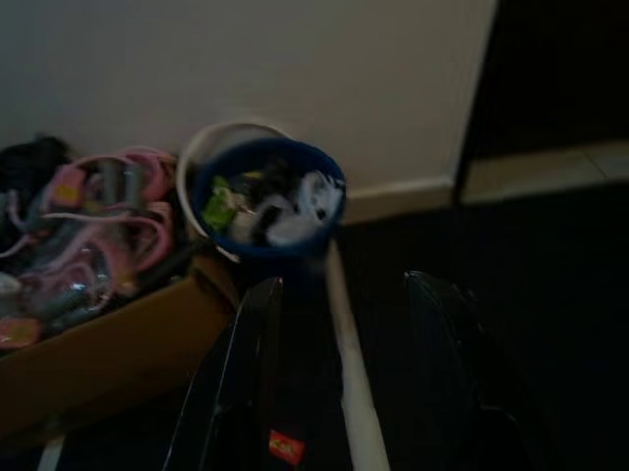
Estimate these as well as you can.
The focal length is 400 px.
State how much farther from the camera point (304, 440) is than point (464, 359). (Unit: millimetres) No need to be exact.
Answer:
Around 677 mm
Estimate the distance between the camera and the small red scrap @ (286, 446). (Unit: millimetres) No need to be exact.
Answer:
Around 743 mm
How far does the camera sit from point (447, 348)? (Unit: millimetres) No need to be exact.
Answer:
Around 79 mm
